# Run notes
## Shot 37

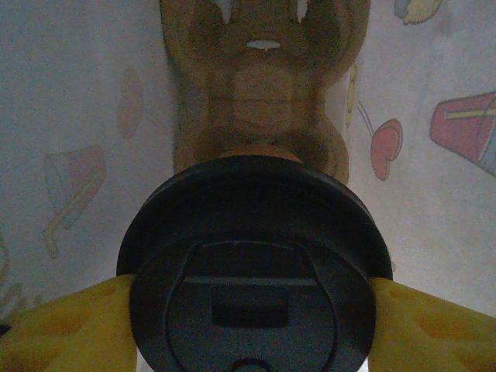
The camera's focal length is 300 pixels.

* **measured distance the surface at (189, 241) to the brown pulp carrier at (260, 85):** 11.7 cm
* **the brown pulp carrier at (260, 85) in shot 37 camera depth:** 16.4 cm
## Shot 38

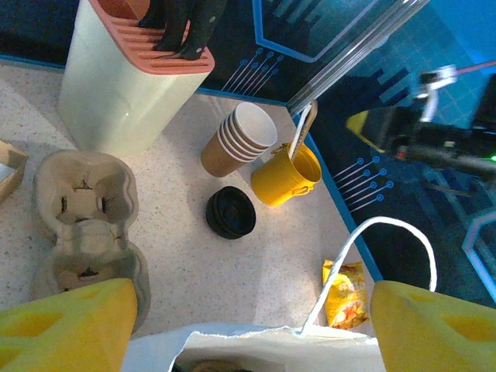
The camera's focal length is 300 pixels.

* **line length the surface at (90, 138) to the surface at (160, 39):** 17.4 cm
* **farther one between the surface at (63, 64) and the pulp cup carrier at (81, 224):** the surface at (63, 64)
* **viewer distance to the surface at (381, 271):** 79.7 cm
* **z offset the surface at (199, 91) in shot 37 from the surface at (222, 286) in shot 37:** 9.9 cm
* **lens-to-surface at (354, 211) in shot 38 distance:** 84.2 cm
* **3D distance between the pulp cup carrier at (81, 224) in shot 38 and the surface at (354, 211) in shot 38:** 70.7 cm
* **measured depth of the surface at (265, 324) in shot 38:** 49.9 cm
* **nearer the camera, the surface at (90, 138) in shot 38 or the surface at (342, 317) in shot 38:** the surface at (90, 138) in shot 38
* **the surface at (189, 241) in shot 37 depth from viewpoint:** 7.0 cm
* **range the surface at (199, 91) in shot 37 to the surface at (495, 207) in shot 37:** 14.4 cm
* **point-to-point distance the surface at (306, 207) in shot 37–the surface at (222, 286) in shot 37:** 2.9 cm
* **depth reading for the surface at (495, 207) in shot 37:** 8.8 cm
